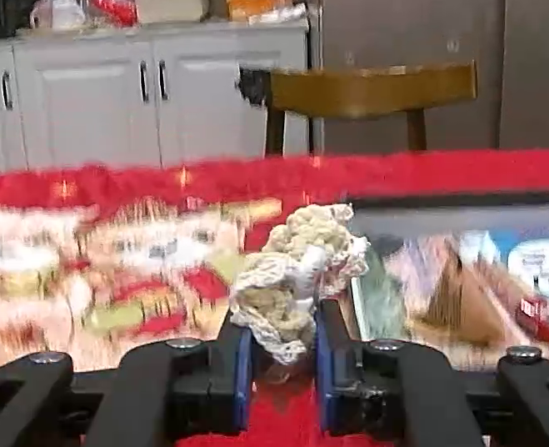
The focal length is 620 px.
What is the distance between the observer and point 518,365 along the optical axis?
0.310 ft

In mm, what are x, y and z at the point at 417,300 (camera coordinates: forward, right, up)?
(389, 91, -50)

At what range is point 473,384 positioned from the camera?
9.4 cm

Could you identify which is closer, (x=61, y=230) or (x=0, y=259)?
(x=0, y=259)

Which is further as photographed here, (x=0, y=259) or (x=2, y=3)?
(x=2, y=3)

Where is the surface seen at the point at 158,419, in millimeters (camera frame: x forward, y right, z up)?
(80, -16, -26)

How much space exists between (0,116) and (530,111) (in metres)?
1.592

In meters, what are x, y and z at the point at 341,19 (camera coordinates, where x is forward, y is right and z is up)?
(1.414, 0.157, 0.480)

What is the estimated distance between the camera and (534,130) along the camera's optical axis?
151.0cm

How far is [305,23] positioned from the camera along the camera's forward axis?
5.822ft

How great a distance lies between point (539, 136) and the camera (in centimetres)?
151.5

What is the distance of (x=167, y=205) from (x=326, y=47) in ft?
3.242

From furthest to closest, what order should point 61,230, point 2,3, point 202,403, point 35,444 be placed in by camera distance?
1. point 2,3
2. point 61,230
3. point 202,403
4. point 35,444

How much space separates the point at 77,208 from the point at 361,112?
2.419ft

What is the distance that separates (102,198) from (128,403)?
0.526 metres

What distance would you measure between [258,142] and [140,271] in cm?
147.9

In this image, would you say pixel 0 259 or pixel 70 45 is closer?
pixel 0 259

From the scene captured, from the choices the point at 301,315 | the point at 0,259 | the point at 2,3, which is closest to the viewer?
the point at 301,315

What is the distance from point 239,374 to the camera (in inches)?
4.21

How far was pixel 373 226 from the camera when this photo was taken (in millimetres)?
468

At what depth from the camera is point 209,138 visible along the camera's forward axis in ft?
6.214

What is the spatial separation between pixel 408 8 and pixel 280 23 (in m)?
0.493

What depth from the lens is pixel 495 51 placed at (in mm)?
1439
